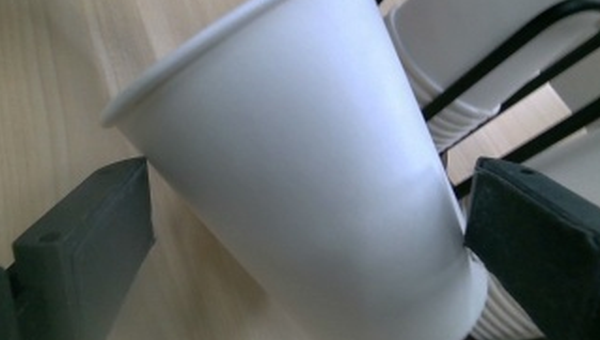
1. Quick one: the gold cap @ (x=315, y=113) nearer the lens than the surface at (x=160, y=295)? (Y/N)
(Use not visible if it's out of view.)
not visible
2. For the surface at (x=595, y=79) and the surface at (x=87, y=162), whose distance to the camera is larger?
the surface at (x=595, y=79)
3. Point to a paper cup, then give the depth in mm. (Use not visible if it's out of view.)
(x=300, y=173), 77 millimetres
